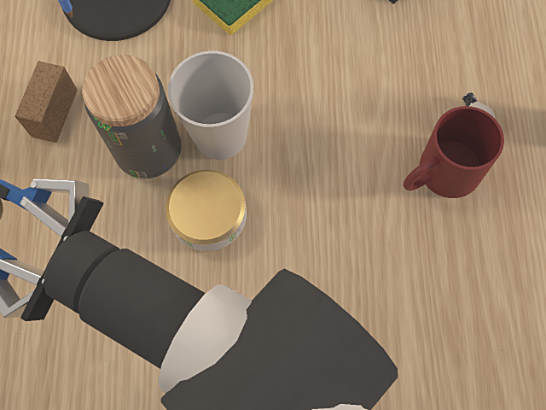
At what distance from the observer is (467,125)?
2.440 ft

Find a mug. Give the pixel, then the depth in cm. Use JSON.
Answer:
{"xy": [463, 147], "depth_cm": 78.3}

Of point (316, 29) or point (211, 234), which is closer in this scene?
point (211, 234)

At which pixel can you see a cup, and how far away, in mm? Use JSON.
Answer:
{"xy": [213, 101], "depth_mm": 781}

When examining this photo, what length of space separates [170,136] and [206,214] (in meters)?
0.091

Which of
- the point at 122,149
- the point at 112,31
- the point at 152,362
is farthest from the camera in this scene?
the point at 112,31

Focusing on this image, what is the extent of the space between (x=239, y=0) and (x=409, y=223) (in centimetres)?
33.4

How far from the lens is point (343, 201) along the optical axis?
2.519 feet

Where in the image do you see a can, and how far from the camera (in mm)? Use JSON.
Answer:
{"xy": [206, 210], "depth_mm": 730}

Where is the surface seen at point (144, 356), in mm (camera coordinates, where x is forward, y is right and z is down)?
(471, -88, 103)

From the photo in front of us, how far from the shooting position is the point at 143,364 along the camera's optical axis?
0.712m

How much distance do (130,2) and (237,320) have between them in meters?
0.533

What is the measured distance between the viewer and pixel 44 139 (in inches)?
31.38

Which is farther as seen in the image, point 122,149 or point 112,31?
point 112,31

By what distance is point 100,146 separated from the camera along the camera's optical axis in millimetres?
796

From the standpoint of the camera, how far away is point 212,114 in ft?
2.632

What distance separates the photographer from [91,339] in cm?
72.2

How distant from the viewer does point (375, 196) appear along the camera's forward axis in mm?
769

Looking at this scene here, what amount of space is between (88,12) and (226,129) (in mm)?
280

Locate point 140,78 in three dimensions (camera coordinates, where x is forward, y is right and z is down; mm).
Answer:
(660, -127, -121)
